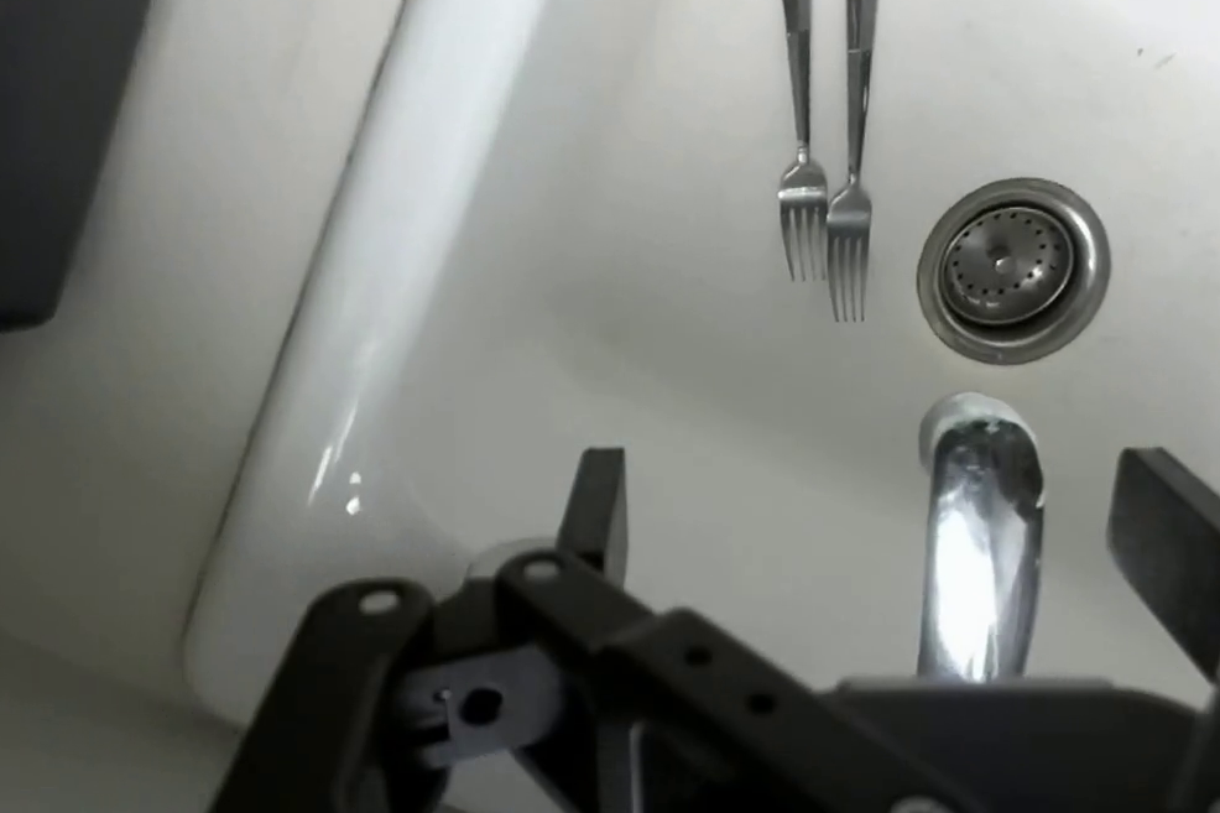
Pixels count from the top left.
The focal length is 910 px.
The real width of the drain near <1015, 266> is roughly 113 mm.
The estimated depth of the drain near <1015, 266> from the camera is 547 mm.
